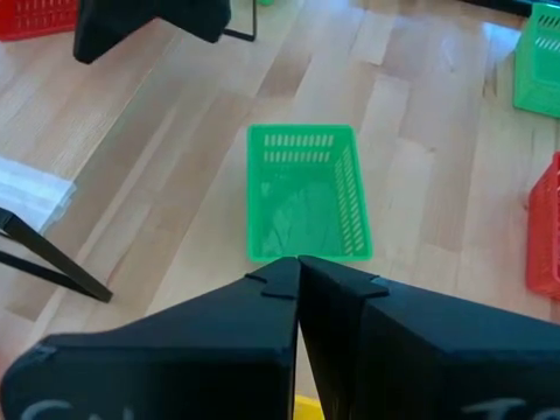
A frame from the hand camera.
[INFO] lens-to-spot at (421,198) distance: 46 cm
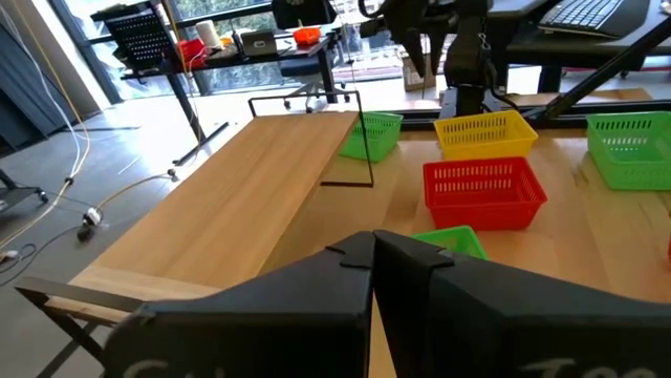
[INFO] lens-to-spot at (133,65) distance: 238 cm
